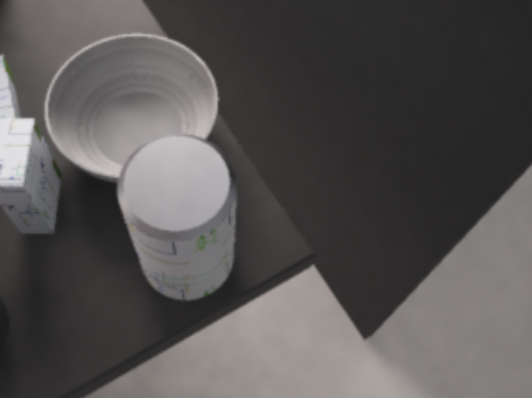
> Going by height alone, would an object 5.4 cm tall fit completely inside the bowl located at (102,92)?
No
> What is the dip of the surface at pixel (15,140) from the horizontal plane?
0°
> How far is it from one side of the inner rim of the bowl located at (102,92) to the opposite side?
12.3 cm
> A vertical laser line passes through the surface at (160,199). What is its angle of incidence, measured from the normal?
0°
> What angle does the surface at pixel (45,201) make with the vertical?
0°
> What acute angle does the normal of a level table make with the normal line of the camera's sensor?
25°
